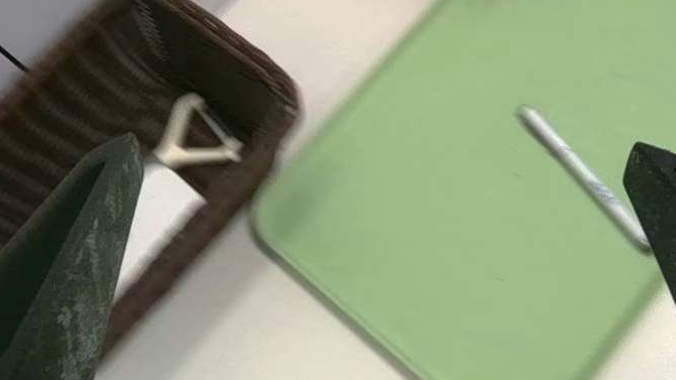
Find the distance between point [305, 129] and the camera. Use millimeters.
~536 mm

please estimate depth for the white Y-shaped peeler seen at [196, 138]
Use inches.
~20.9 in

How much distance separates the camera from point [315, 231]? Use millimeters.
~498 mm

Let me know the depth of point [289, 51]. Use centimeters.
~57.2 cm

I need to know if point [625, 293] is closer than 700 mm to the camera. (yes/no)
Yes

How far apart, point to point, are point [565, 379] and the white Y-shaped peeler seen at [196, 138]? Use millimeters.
~329 mm

